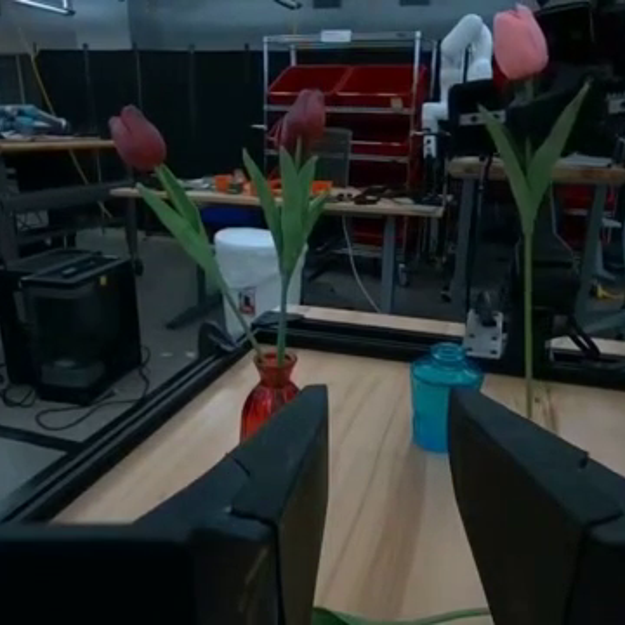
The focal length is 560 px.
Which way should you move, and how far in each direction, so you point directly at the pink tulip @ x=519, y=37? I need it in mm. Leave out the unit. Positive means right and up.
[+116, +108]
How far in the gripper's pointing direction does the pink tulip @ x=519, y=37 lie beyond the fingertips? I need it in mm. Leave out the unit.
353
